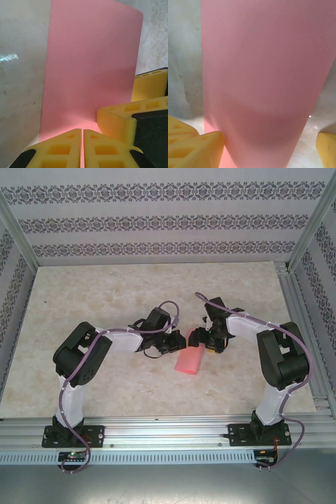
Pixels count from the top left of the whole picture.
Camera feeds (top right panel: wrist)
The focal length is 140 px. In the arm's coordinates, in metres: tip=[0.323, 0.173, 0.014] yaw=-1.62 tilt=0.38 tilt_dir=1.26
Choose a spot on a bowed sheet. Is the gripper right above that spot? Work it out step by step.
Bowed sheet: pixel (271, 70)
Where the gripper would land: (272, 136)
Error right in the picture ≈ 0.000 m
Error up in the picture ≈ 0.047 m
Picture right, in the arm's axes = (cos(yaw), sin(yaw)) = (cos(-1.62), sin(-1.62)) = (-0.049, -0.999)
Picture up, in the arm's axes = (-sin(yaw), cos(yaw)) = (0.999, -0.049)
Move = error right × picture right + error up × picture up = 0.000 × (-0.049, -0.999) + 0.047 × (0.999, -0.049) = (0.047, -0.002) m
New position = tip + move = (0.323, 0.173) + (0.047, -0.002) = (0.370, 0.171) m
Length of the move = √(0.047² + (-0.002)²) = 0.047 m
Lined up (within 0.02 m)? 0.047 ≥ 0.02, so no
